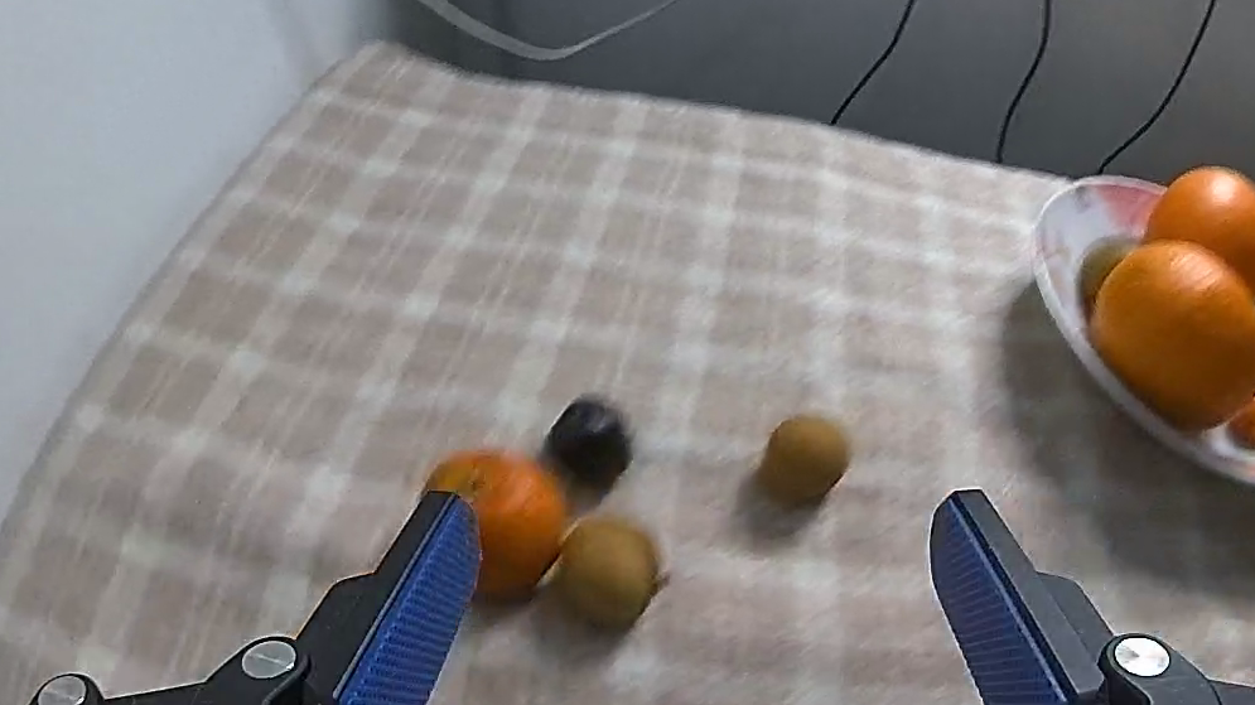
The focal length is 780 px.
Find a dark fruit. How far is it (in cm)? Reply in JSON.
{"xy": [590, 436], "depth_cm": 21.5}
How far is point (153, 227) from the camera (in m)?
0.24
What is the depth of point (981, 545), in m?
0.10
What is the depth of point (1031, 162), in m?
0.53
